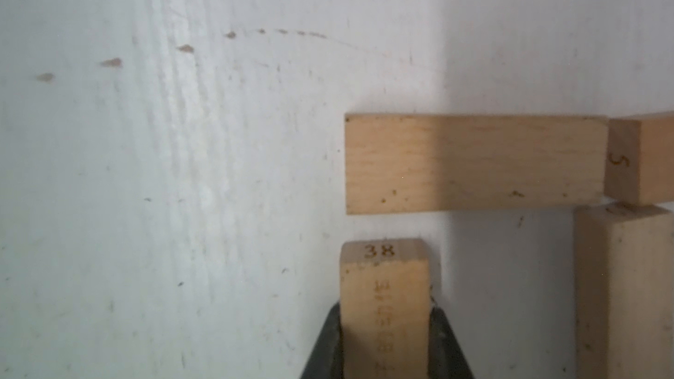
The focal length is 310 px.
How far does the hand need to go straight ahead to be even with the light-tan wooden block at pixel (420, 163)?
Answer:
Around 0.010 m
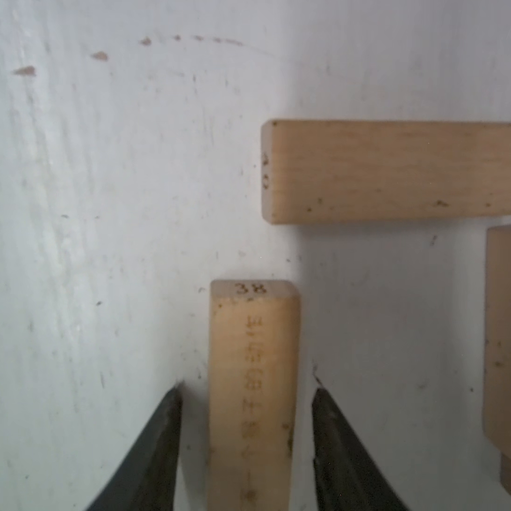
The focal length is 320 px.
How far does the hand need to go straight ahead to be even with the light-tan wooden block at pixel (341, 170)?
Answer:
Around 0.016 m
